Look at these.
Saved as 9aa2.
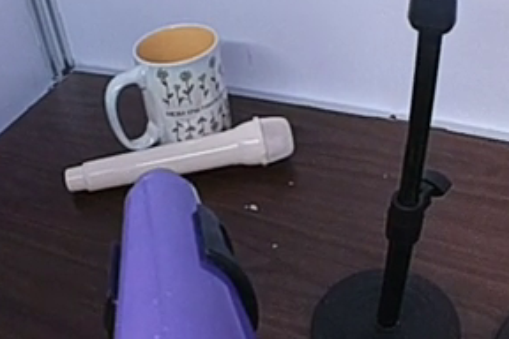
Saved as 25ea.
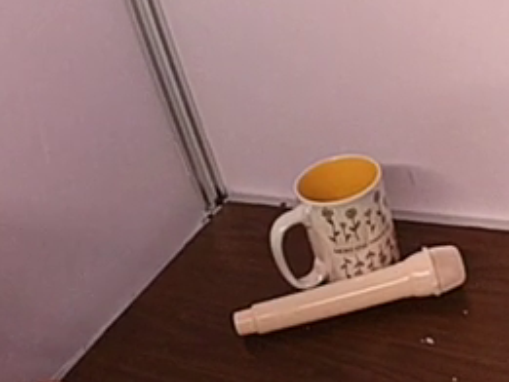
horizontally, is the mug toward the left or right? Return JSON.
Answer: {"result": "right"}
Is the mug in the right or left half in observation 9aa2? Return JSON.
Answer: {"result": "left"}
